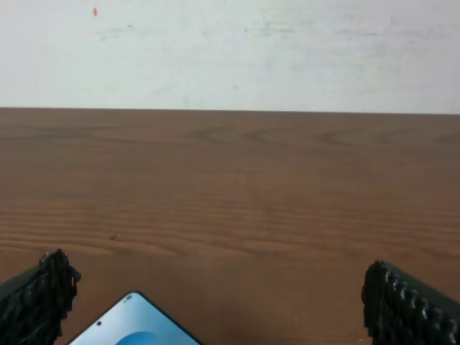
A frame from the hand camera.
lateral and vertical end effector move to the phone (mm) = 62 left / 148 down
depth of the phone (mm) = 250
